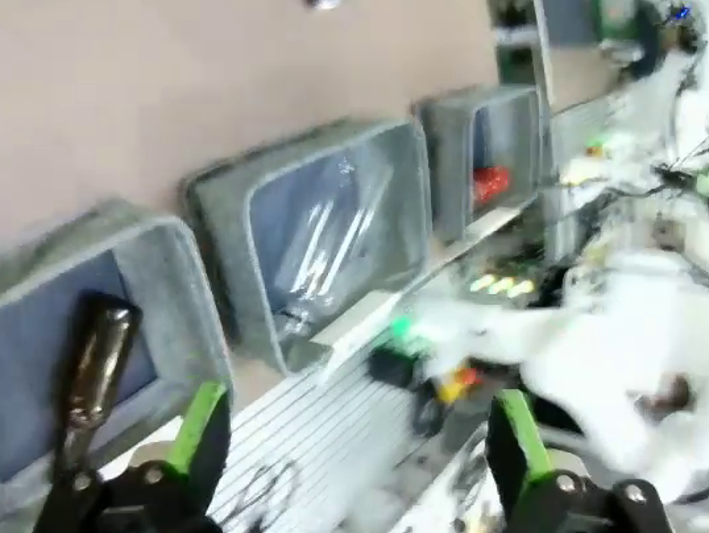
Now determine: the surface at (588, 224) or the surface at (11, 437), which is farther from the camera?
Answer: the surface at (588, 224)
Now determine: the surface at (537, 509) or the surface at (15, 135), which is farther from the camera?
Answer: the surface at (15, 135)
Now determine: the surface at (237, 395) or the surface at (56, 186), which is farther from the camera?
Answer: the surface at (237, 395)
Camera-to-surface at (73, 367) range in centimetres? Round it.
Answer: 37 cm
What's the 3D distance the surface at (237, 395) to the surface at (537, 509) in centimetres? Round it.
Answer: 51 cm
